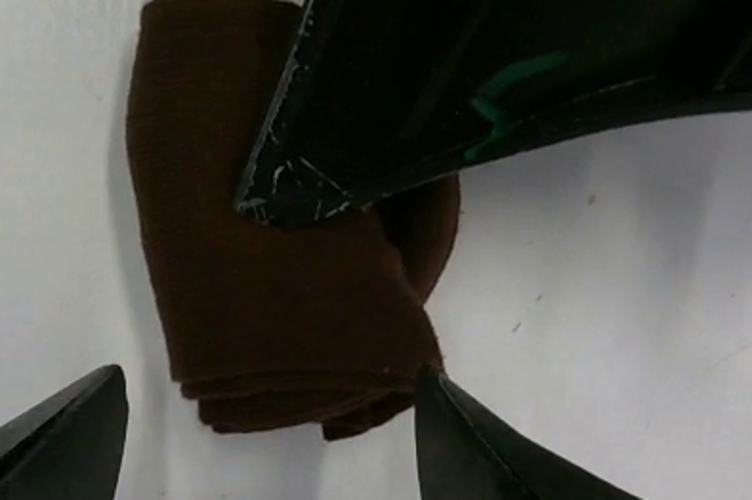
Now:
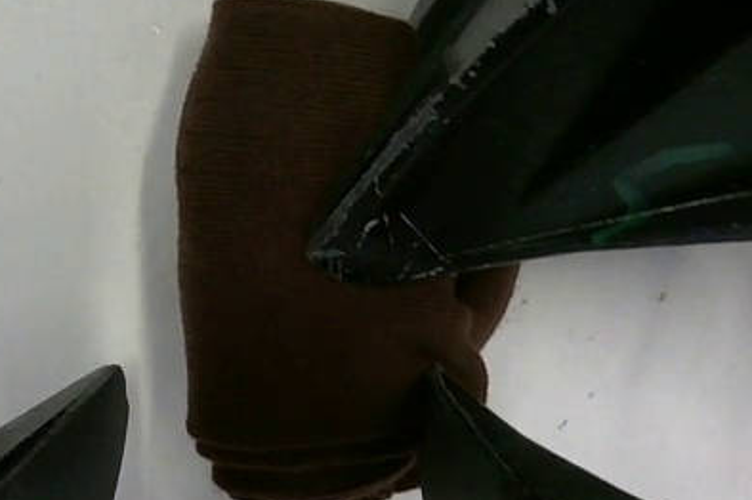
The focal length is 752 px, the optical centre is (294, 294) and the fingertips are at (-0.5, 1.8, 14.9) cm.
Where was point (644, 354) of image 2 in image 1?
[583, 253]
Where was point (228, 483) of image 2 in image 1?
[212, 419]
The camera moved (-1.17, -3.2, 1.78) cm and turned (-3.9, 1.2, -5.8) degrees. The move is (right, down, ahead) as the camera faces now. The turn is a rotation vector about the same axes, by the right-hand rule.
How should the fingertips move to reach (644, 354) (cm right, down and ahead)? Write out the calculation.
Same point in image 1: (583, 253)
Lens distortion: small
Corrected for the turn = (583, 253) rotated by (3.9, -1.2, 5.8) degrees = (572, 231)
Disparity in y = 231 - 354 = -123 px
Pixels from centre = 231 - 294 = -63 px
Depth = (focal length * move down - pixels from centre * move ahead) / disparity = (752 * (-3.2) - (-63) * 1.78) / (-123) = (-2406.4 - (-112.14)) / (-123) = -2294.26 / (-123) = 18.7 cm
Right of the camera = (x - centre x) * depth / focal length = (644 - 294) * 18.7 / 752 = 8.7 cm
Down from the camera = (y - centre y) * depth / focal length = (354 - 294) * 18.7 / 752 = 1.5 cm
Offset = (right, down, depth) - fingertips = (8.7, 1.5, 18.7) - (-0.5, 1.8, 14.9) = (9.2, -0.3, 3.8) cm
Between the fingers? no
